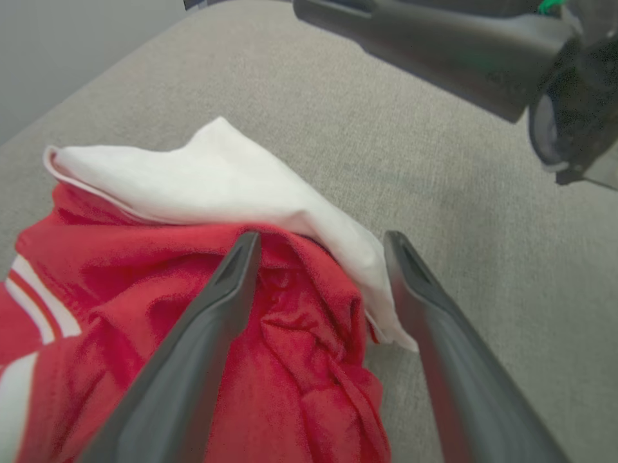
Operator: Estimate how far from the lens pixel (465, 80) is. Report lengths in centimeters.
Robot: Depth: 9.3 centimeters.
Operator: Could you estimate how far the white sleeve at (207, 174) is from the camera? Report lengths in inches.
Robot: It's about 5.2 inches away.
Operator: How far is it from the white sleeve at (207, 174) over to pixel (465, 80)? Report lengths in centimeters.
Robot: They're about 10.1 centimeters apart.
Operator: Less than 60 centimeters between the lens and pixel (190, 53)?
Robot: yes
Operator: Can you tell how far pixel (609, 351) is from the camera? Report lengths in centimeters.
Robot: That's 17.2 centimeters.
